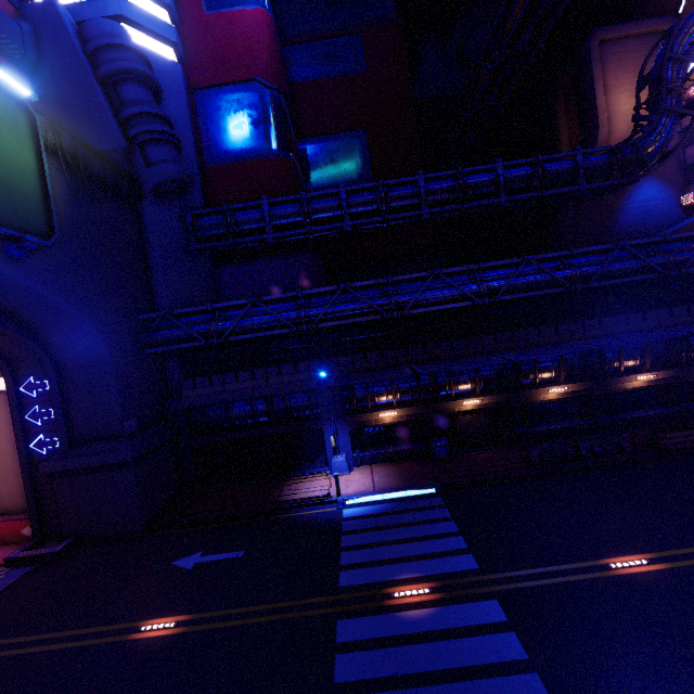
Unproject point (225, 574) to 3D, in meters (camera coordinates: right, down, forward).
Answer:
(-4.48, 8.34, 12.74)

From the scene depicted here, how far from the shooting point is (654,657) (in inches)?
300

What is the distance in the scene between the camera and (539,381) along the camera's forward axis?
68.6 feet

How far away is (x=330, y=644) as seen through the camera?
915 cm

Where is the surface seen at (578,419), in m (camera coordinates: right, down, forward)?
(13.97, 4.35, 20.94)

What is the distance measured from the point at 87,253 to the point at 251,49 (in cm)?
1872

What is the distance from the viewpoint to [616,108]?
28594 millimetres

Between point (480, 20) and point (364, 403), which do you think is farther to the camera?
point (480, 20)

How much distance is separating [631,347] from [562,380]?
15.1 feet

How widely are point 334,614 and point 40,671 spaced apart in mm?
8259

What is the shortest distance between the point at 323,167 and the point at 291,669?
34.0 metres

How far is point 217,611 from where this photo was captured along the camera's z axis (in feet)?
35.9

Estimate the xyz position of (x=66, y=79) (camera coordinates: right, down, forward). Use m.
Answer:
(-13.75, -13.11, 17.02)

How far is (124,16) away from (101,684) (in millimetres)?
31897

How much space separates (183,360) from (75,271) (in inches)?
282

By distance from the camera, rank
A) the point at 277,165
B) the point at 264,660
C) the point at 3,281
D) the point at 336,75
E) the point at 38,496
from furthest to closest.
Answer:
the point at 336,75
the point at 277,165
the point at 38,496
the point at 3,281
the point at 264,660

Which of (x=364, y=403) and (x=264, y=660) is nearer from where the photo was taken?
(x=264, y=660)

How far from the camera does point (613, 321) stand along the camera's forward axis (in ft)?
66.3

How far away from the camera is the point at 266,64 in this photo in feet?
79.2

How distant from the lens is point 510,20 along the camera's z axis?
2025 cm

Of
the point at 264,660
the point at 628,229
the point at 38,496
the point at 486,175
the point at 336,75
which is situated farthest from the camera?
the point at 336,75

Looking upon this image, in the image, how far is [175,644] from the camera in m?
9.90

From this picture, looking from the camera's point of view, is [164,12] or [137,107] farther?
[164,12]
